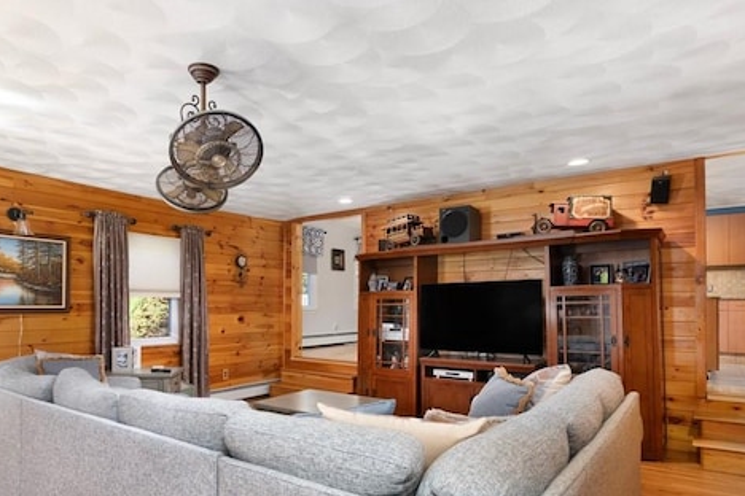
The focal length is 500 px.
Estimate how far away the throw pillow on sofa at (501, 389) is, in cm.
273.0
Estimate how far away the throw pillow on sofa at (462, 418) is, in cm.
227.7
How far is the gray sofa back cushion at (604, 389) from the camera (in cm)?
243.8
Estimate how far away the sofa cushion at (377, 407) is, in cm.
325.7
